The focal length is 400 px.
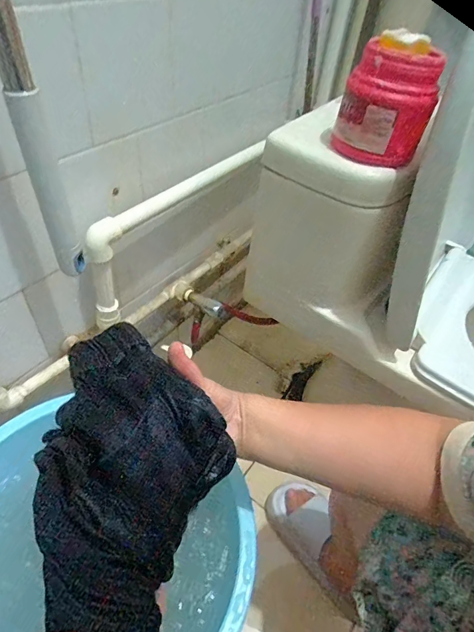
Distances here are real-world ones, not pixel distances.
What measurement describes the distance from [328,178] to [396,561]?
1.368 feet

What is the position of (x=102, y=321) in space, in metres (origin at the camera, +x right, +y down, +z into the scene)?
(-0.220, 0.009, 0.648)

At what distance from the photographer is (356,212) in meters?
0.488

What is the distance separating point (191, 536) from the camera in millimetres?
468

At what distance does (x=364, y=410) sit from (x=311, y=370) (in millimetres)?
675

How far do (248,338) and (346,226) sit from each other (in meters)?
0.614

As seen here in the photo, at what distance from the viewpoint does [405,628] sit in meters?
0.384

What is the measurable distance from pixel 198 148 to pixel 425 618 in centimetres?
79.8

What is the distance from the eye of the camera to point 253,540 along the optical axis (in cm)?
43.1

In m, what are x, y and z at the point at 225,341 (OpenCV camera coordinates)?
(-0.032, 0.070, 1.091)

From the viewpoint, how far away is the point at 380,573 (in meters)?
0.398

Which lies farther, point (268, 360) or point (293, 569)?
point (268, 360)

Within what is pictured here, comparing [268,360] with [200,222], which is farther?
[268,360]

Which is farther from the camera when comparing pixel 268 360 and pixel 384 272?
pixel 268 360

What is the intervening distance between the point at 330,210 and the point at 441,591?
0.416 m

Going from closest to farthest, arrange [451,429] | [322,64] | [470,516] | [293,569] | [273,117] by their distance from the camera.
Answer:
[470,516] < [451,429] < [293,569] < [273,117] < [322,64]

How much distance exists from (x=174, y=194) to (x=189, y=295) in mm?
193

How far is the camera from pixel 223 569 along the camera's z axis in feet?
1.477

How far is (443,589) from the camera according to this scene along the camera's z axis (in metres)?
0.359

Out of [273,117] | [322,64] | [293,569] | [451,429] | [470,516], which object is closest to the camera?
[470,516]

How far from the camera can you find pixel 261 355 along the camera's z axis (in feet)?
3.525

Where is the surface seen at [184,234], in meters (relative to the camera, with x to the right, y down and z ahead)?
(-0.115, -0.179, 0.862)

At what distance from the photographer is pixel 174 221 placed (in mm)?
831
